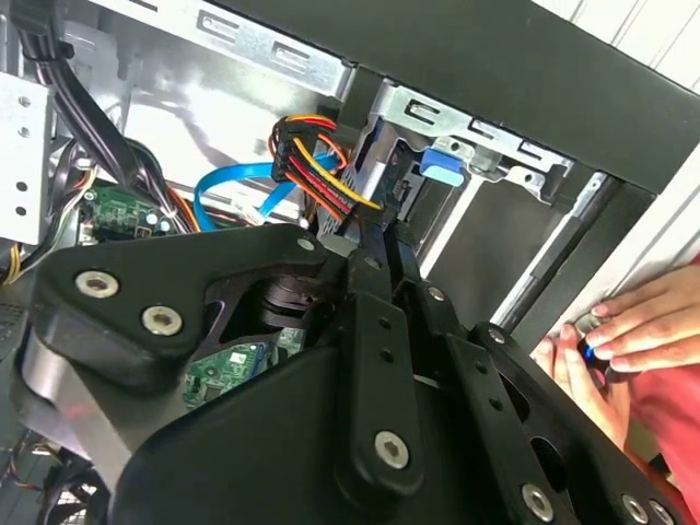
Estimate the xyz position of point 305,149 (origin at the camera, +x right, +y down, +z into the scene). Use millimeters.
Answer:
(-16, -42, 167)

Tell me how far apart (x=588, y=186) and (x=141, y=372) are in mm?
173

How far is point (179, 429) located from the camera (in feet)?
0.20

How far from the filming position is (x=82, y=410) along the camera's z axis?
67 millimetres

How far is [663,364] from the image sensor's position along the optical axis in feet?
1.30

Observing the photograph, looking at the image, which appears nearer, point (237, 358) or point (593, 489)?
point (593, 489)

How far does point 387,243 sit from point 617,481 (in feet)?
0.31

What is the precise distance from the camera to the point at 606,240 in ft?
0.59

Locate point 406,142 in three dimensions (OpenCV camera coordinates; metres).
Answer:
(0.023, -0.047, 0.175)

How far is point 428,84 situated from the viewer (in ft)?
0.46

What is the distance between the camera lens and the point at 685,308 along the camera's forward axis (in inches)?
15.57

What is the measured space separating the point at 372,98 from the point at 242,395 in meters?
0.11

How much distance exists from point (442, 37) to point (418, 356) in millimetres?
96

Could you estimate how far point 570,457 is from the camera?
9.3 cm

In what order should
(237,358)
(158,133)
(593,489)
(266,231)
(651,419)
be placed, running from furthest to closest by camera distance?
(651,419) → (237,358) → (158,133) → (266,231) → (593,489)

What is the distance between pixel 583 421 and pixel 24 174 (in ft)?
0.61

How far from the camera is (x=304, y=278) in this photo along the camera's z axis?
0.11 m

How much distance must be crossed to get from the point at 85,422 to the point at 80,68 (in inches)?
8.77

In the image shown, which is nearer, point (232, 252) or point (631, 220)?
point (232, 252)

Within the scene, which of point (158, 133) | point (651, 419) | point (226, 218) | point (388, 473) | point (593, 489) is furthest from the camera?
point (651, 419)

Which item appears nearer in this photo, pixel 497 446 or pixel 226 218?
pixel 497 446

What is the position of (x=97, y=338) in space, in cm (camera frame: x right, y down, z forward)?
(-3.8, 1.2, 6.5)

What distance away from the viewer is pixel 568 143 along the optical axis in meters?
0.15
